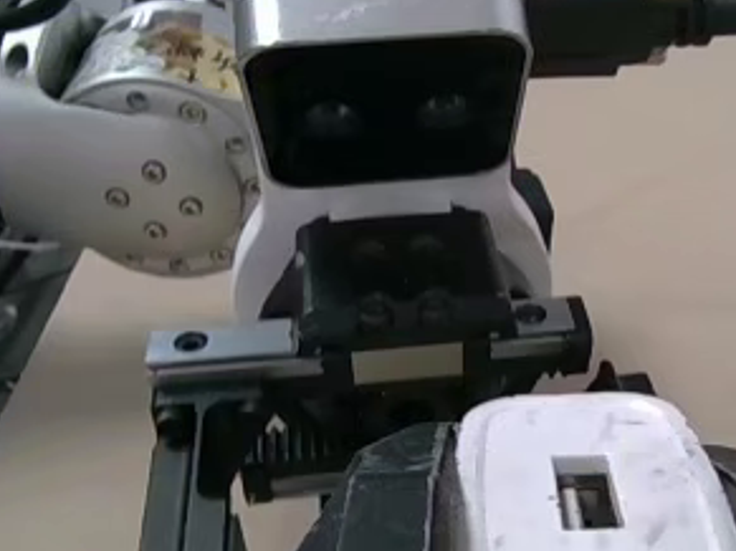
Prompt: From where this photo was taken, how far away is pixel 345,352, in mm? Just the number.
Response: 171

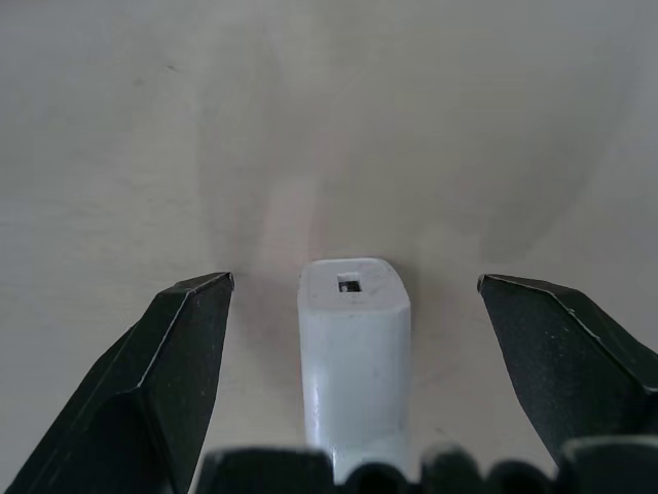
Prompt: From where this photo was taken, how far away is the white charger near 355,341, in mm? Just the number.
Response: 89

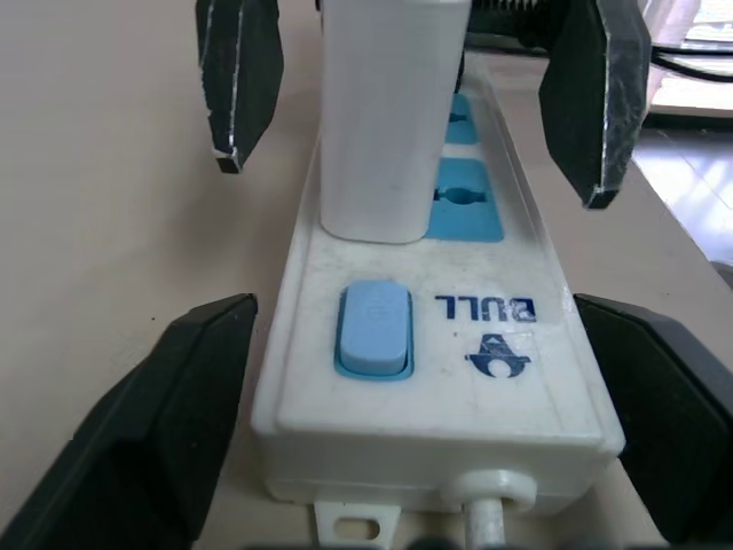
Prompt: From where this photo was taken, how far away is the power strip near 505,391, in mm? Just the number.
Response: 74

